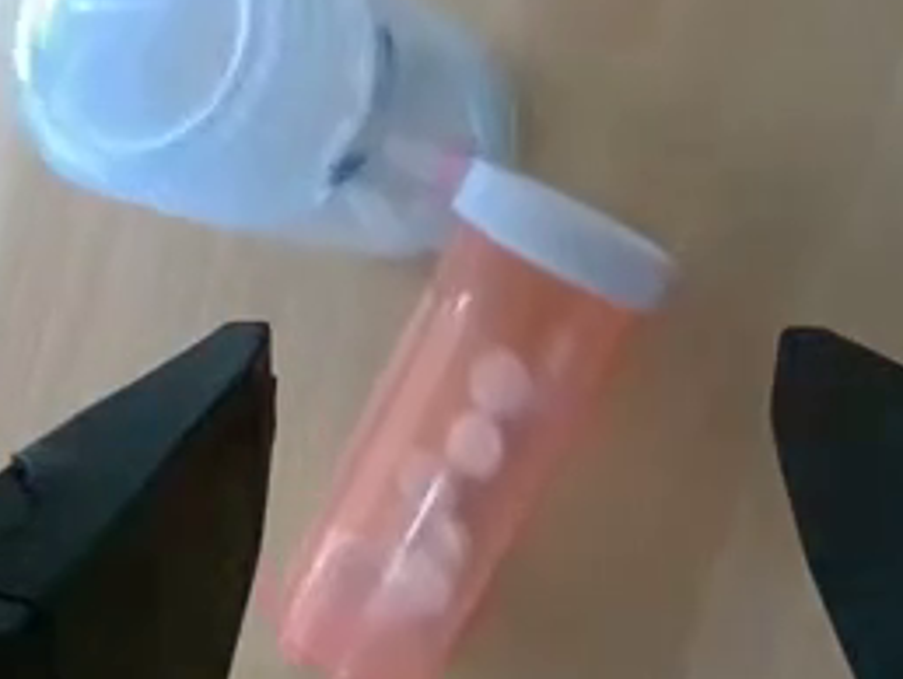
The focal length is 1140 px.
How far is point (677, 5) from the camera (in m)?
0.146
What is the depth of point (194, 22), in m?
0.106
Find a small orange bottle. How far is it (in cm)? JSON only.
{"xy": [425, 505], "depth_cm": 13.9}
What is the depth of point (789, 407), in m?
0.104
